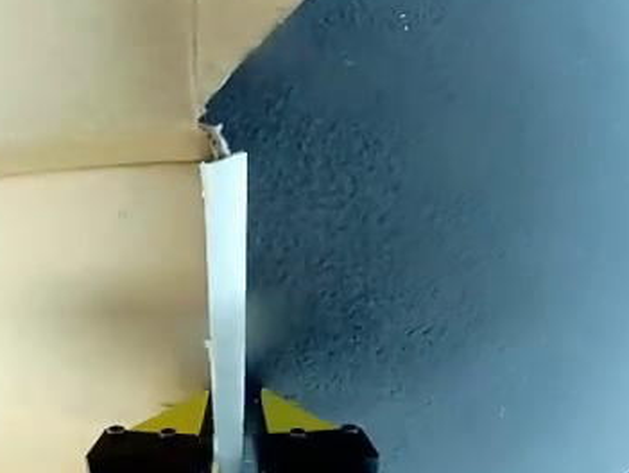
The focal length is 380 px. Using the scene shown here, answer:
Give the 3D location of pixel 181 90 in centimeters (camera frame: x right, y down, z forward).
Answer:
(-2.9, -3.5, 7.9)

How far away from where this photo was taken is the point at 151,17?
0.072 meters

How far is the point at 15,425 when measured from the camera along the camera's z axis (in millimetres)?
88

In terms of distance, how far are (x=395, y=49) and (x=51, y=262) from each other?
4.32 inches

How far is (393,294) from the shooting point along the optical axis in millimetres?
105

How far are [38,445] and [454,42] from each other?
18.6cm

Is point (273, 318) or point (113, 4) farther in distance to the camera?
point (273, 318)

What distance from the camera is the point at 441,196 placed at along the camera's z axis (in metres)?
0.101

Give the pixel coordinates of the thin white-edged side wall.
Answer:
(226, 280)

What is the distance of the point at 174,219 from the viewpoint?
9.1 centimetres

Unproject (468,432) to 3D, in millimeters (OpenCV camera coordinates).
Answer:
(65, 75, 127)

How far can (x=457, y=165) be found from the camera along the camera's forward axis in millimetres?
100

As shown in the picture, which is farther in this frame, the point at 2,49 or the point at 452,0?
the point at 452,0

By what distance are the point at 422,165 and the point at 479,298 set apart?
0.152 ft

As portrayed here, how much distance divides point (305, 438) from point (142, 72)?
0.093 meters

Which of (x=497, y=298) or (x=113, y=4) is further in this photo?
(x=497, y=298)

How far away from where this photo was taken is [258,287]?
9.7 cm

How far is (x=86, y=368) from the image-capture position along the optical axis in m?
0.092
